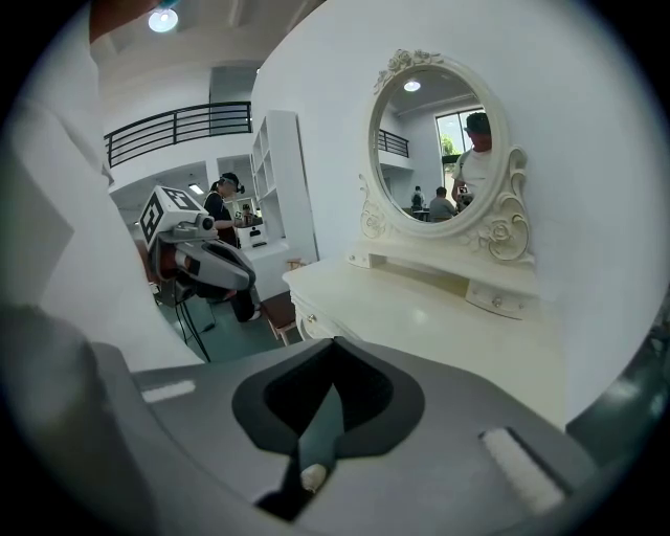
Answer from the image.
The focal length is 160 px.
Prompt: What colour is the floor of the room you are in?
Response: Greyish green

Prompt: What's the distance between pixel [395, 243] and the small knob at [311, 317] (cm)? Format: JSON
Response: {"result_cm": 47.2}

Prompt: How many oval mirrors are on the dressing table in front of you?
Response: One

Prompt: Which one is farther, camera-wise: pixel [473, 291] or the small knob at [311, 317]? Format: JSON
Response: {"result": "small knob at [311, 317]"}

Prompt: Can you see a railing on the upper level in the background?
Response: Yes, there is a railing along the upper level at the left.

